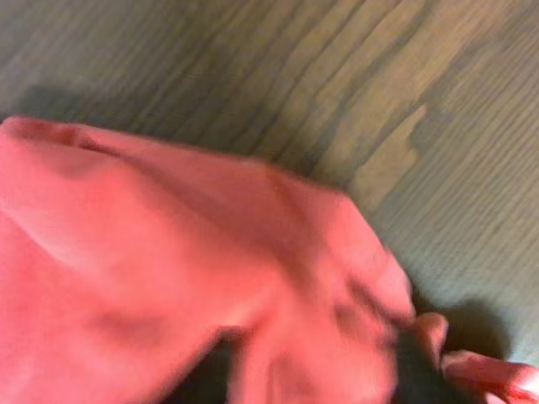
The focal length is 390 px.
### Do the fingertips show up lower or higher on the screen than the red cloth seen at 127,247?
Lower.

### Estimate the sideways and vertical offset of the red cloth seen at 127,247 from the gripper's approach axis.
Left: 8.7 centimetres and down: 2.2 centimetres.

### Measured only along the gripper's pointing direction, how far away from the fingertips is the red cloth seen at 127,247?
8.9 centimetres.

